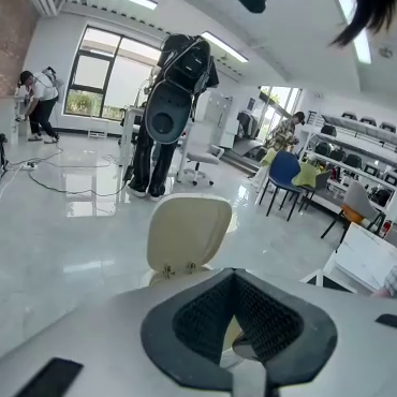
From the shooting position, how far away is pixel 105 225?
1.100 metres

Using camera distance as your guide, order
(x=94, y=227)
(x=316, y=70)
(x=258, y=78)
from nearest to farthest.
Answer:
(x=94, y=227) → (x=316, y=70) → (x=258, y=78)

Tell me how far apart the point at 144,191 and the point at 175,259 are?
4.216 feet

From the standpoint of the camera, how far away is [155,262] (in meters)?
0.398

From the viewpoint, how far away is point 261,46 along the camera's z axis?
2413mm

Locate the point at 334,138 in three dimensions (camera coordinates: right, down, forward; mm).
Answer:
(2533, -1154, 2309)

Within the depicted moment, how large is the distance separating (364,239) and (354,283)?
58.9cm

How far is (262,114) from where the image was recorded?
15.183 ft

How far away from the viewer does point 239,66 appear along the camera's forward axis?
383.8 cm

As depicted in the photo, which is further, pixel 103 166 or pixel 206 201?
pixel 103 166

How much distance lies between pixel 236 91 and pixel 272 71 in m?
1.360

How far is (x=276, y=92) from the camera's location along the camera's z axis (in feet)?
13.705

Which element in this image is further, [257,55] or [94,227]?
[257,55]

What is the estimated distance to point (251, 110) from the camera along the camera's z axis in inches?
185.32

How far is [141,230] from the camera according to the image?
1161 mm

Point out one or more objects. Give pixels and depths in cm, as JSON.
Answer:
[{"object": "lid", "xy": [190, 232], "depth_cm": 38.6}]

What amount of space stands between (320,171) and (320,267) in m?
2.214

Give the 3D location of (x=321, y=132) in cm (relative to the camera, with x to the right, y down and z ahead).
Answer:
(245.4, -137.1, 257.1)
